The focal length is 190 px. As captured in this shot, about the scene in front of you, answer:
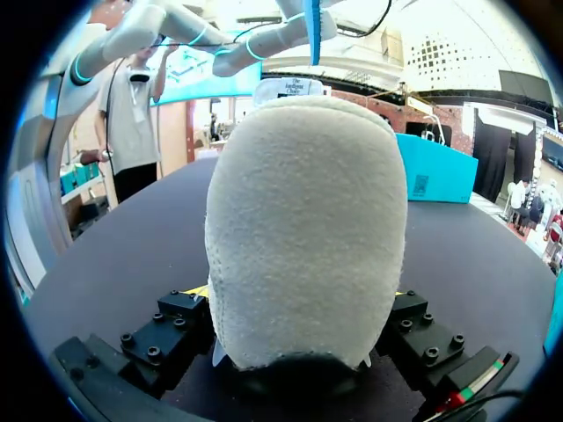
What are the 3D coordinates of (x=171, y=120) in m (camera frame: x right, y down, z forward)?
(-2.544, -2.015, 2.875)

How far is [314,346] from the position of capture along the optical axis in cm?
4.4

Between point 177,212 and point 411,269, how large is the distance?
0.334 meters

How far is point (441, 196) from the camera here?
35.3cm

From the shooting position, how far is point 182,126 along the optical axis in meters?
3.359

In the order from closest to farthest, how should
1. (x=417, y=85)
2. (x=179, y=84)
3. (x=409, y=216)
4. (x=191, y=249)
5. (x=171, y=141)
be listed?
1. (x=191, y=249)
2. (x=409, y=216)
3. (x=179, y=84)
4. (x=171, y=141)
5. (x=417, y=85)

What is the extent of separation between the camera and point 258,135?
0.049m

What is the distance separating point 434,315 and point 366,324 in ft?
0.389

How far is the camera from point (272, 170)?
0.048 metres

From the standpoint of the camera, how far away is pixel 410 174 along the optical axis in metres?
0.331

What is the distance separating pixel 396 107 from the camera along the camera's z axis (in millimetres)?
4682

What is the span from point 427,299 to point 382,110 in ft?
21.713

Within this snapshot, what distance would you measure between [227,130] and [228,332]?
478.7 centimetres

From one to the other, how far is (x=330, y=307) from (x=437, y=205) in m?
0.438

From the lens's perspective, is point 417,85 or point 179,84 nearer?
point 179,84

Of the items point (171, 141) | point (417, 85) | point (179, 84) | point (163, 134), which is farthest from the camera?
point (417, 85)

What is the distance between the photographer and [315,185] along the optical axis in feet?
0.155

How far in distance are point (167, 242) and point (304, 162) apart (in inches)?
8.42

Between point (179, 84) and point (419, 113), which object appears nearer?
point (179, 84)

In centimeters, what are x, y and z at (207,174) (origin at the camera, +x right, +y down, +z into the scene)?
(-25.4, -12.3, 49.3)

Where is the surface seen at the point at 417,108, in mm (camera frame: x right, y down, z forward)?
(3921, -3417, 4160)

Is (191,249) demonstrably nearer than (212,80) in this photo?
Yes

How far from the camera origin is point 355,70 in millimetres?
4420
